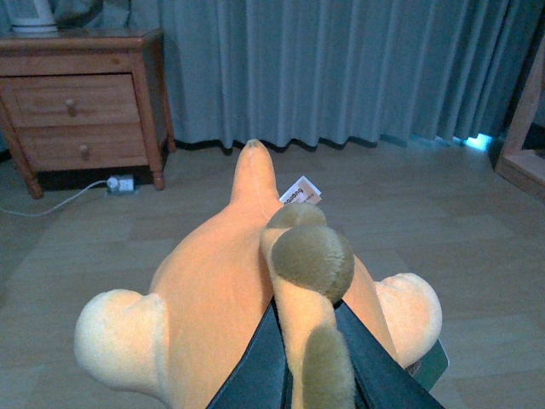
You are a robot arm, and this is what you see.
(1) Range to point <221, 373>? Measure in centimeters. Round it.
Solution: 11 cm
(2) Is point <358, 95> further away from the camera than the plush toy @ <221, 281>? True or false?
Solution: True
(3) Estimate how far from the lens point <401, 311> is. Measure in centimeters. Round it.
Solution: 15 cm
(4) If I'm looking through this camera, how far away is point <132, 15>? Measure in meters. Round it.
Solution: 1.24 m
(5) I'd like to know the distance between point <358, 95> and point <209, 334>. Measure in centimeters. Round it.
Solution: 150 cm
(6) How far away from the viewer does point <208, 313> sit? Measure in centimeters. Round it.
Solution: 12 cm
